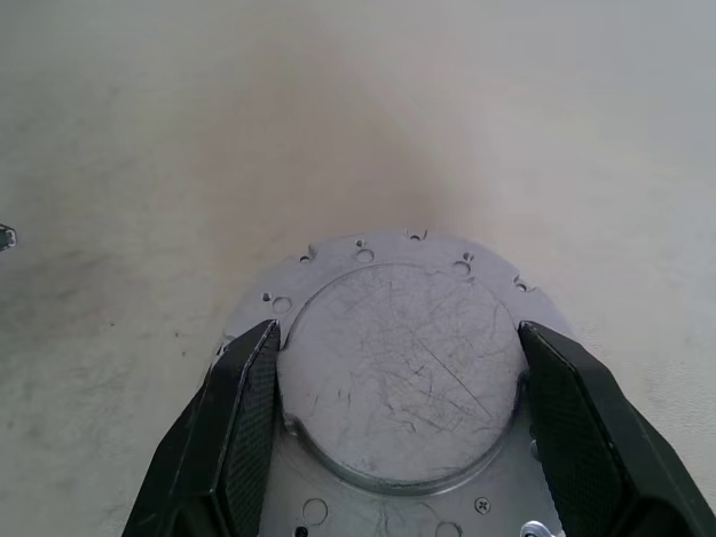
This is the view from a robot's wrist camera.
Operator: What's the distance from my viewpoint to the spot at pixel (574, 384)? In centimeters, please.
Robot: 7.7cm.
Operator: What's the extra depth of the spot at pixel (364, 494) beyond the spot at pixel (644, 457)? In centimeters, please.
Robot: 2.0cm.
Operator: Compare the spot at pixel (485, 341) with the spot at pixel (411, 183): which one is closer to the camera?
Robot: The spot at pixel (485, 341).
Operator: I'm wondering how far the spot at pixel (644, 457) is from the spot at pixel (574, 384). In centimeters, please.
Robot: 1.5cm.
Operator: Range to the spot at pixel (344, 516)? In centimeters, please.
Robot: 8.2cm.
